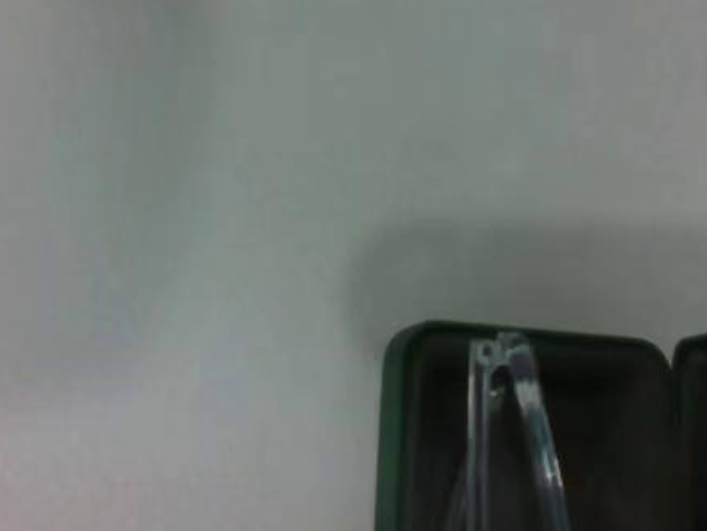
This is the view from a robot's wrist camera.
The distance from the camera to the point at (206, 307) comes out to 20 cm.
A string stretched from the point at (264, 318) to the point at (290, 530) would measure 4 cm.
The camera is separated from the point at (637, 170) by 24 cm.
